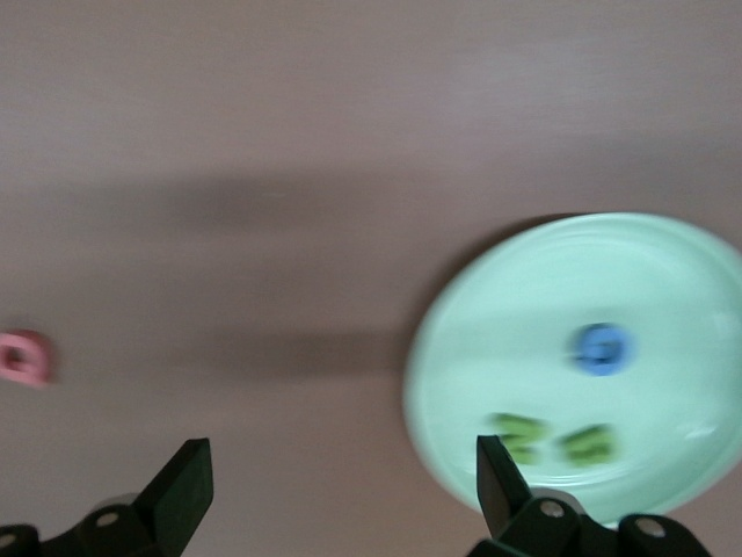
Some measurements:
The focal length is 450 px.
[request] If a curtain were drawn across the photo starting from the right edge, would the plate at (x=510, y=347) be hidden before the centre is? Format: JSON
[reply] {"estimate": "yes"}
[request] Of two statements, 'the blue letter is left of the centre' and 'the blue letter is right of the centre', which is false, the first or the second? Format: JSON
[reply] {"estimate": "the first"}
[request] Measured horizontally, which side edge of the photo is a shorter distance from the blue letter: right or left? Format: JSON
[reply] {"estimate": "right"}
